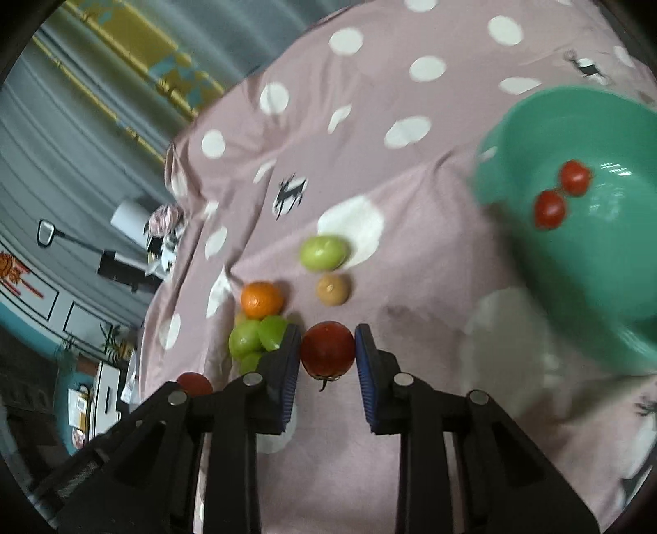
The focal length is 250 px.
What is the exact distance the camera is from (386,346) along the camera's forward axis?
172 mm

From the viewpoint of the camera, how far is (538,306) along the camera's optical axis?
96 millimetres

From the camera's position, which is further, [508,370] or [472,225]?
[472,225]

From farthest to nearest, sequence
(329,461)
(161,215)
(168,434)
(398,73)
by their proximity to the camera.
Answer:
(161,215) > (398,73) > (329,461) > (168,434)

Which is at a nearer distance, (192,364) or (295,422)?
(295,422)

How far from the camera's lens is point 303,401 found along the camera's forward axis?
18.6 cm

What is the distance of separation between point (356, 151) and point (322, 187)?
0.073 metres

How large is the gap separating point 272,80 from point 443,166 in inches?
17.66

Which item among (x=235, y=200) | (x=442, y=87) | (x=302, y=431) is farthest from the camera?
(x=235, y=200)

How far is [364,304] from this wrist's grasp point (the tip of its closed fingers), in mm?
78

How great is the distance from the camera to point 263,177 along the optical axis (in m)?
0.475

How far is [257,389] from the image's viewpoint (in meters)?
0.075

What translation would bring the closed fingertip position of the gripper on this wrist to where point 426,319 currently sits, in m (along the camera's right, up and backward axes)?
(0.066, 0.001, -0.034)

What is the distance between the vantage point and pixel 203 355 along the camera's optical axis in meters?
0.273

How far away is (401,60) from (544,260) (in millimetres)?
469

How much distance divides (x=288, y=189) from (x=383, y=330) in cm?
28.5

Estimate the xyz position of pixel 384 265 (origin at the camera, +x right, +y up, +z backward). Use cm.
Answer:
(4.7, 0.2, -21.0)

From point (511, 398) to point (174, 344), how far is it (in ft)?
1.482

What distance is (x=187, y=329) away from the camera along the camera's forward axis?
0.357 meters

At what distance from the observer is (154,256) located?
67.7cm

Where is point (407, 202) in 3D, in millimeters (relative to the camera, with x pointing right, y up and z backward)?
(66, 56, -202)

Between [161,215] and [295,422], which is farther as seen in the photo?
[161,215]

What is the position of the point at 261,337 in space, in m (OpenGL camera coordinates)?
(-0.061, -0.061, -0.211)

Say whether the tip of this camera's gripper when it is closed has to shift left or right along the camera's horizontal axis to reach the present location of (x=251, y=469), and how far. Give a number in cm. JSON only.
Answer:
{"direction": "left", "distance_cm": 2.1}

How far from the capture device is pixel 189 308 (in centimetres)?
38.3

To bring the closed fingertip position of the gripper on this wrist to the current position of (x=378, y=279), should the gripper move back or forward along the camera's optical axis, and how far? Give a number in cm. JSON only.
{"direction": "forward", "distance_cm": 7.8}

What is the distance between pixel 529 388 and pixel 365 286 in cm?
15.1
